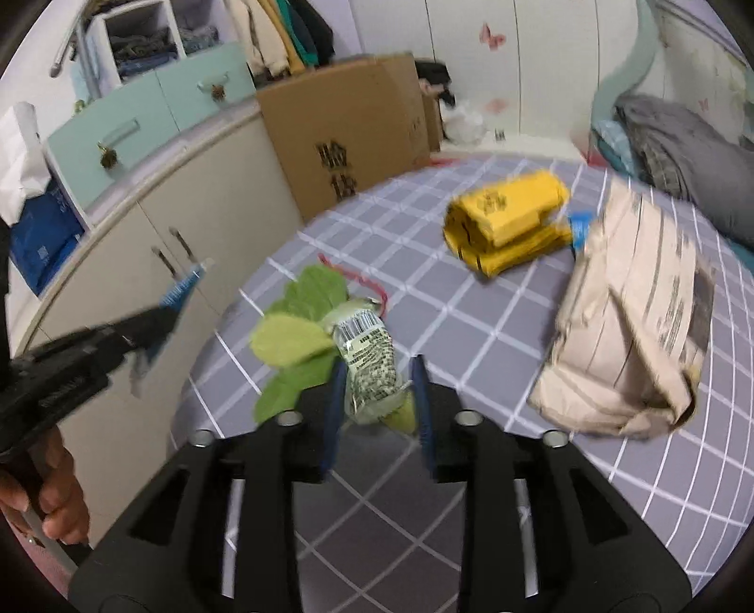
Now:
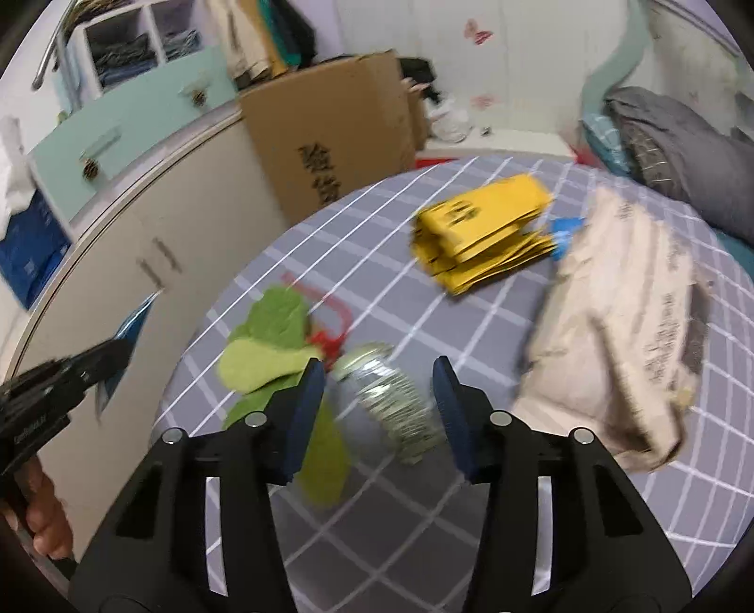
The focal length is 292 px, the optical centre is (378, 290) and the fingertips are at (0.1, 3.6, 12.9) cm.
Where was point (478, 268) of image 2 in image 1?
[506, 254]
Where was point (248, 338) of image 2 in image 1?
[286, 314]
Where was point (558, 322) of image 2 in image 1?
[580, 298]
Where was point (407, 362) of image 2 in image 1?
[444, 337]
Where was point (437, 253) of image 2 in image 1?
[466, 240]
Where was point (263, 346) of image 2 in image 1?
[302, 322]
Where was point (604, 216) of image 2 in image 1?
[617, 208]
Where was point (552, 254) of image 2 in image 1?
[570, 245]
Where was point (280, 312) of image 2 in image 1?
[319, 290]
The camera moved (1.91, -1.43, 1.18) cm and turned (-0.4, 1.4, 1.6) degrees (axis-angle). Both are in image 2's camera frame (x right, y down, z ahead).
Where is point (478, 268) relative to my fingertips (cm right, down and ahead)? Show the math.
In image 1: (506, 254)
Lens distortion: too large to triangulate
Depth: about 16.4 cm
Right of the camera: about 5.9 cm
Down from the camera: about -1.3 cm
Offset = (right, down, depth) - fingertips = (5.9, -1.3, 16.4) - (0.1, 3.6, 12.9) = (5.8, -4.9, 3.5) cm
If I closed now, would that point be between the fingertips? no
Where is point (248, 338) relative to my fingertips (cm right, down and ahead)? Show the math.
In image 1: (286, 314)
Lens distortion: too large to triangulate
Depth: about 16.5 cm
Right of the camera: about -8.0 cm
Down from the camera: about 2.9 cm
Offset = (right, down, depth) - fingertips = (-8.0, 2.9, 16.5) - (0.1, 3.6, 12.9) = (-8.1, -0.7, 3.6) cm
If I closed now, would that point be between the fingertips? no
